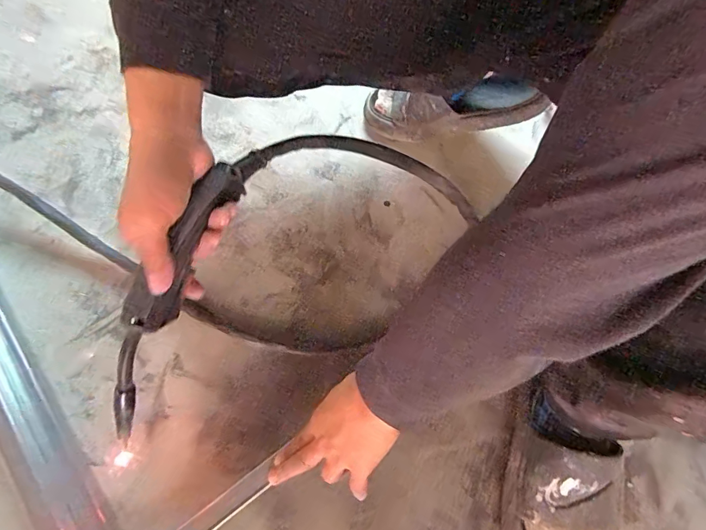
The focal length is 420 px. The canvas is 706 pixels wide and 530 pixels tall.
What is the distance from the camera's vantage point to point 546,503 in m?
0.444

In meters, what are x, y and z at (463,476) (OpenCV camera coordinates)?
(0.130, 0.251, 0.500)

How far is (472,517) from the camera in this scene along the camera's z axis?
483 mm

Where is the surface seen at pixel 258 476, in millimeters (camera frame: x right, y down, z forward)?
(-106, 238, 475)

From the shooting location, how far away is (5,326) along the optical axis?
521mm

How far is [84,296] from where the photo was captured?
57.0 centimetres

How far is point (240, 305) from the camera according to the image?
0.564 metres

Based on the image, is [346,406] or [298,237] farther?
[298,237]

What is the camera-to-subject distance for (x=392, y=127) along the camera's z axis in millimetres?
673

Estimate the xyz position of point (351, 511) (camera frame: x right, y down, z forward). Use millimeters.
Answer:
(-2, 283, 486)

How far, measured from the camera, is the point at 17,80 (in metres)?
0.680

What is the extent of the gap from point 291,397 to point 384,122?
0.440 meters

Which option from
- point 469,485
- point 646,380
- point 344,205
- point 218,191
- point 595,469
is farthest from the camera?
point 344,205

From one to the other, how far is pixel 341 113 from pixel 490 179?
0.884 ft

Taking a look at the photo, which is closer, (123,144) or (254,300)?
(254,300)

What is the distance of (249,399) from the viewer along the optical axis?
0.523 metres

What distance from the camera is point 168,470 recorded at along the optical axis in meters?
0.488

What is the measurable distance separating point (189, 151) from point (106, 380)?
354mm

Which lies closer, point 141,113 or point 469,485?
point 141,113

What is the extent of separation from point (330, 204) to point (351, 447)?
0.349m

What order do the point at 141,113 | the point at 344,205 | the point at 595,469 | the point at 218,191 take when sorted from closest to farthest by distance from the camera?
the point at 141,113 → the point at 218,191 → the point at 595,469 → the point at 344,205

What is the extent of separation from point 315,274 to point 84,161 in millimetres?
396

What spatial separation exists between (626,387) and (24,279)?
68.9 centimetres
